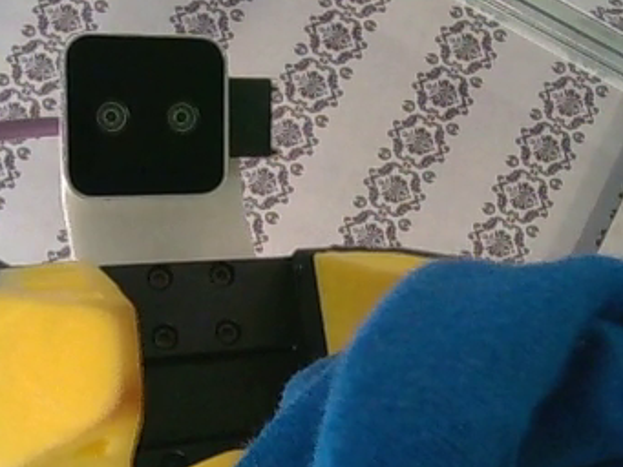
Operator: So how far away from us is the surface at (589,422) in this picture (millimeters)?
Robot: The surface at (589,422) sits about 93 millimeters away.
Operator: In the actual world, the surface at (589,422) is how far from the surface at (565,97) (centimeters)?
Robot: The distance is about 79.8 centimeters.
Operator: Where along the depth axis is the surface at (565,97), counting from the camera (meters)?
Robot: About 0.829 meters from the camera.
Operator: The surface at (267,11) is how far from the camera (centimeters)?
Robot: Looks like 77.9 centimeters.
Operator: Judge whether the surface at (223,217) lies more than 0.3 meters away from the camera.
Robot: No.
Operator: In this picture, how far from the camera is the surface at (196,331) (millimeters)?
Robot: I'd say 179 millimeters.
